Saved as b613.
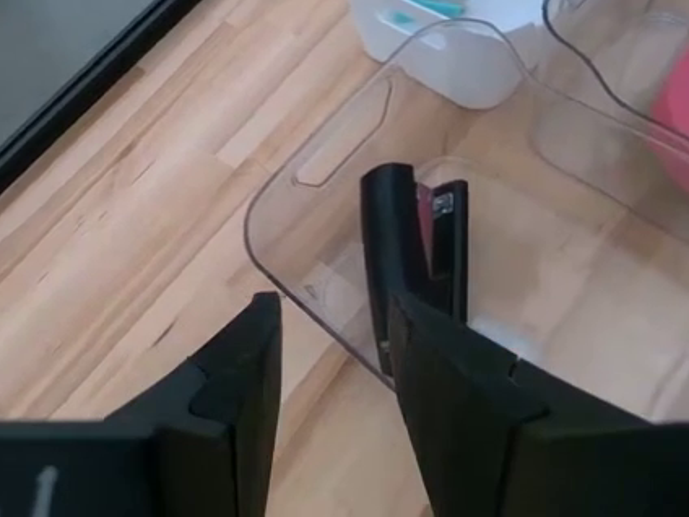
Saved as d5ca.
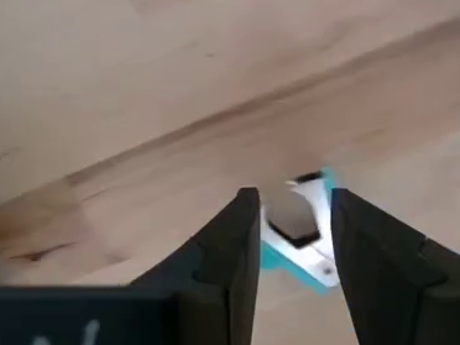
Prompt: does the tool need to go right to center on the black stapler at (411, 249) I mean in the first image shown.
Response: yep

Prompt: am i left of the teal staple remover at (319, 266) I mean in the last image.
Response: yep

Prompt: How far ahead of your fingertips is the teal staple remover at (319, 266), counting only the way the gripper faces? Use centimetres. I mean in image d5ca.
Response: 5.1 cm

